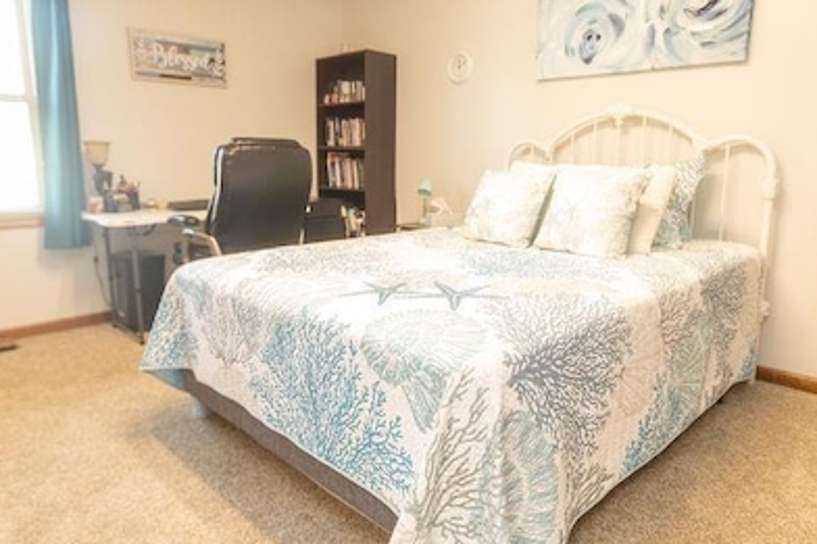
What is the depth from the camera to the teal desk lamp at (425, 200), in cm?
386.3
